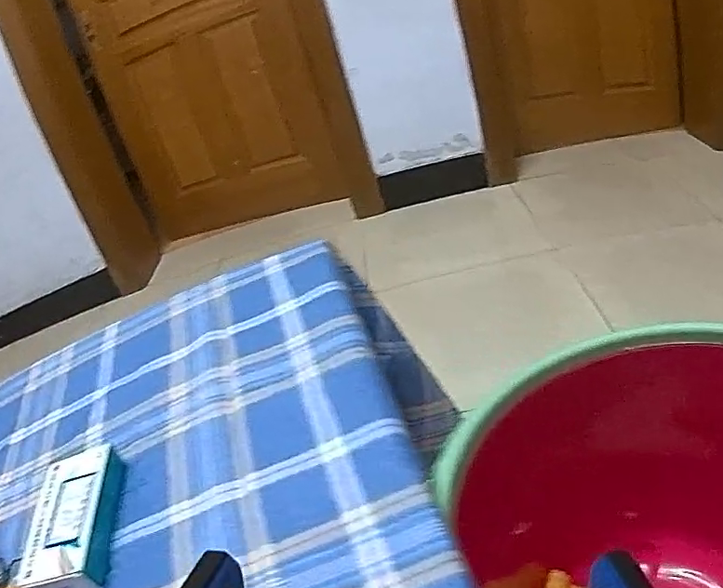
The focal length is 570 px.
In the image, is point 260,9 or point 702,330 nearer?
point 702,330

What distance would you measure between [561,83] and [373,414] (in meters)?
1.92

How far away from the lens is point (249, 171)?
2028 mm

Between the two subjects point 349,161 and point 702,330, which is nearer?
point 702,330

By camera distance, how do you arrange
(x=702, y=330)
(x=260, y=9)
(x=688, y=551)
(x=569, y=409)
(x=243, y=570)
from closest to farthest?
(x=243, y=570), (x=702, y=330), (x=569, y=409), (x=688, y=551), (x=260, y=9)

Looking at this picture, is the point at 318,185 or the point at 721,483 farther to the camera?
the point at 318,185

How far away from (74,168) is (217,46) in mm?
614

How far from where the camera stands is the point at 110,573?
24.0 cm

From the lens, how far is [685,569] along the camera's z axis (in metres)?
0.37

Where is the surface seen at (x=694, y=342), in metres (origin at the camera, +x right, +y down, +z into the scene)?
(0.193, 0.021, 0.292)

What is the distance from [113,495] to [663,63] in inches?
88.51

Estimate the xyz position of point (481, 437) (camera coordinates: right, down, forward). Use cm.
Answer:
(6.3, 7.5, 29.0)

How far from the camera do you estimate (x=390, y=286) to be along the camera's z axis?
1472mm

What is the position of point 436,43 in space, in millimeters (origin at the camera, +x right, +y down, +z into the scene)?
(204, -757, 1582)

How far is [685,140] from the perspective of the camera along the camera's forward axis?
1855 mm

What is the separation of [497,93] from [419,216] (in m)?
0.47

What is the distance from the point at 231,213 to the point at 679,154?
1.64 m

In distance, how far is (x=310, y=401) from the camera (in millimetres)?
305

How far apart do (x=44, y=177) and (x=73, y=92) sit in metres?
0.30

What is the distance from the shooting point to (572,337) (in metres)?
1.12

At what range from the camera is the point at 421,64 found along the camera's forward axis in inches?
63.65

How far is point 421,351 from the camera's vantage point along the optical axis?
1.21 metres

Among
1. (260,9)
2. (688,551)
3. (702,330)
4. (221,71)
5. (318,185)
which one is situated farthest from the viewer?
(318,185)
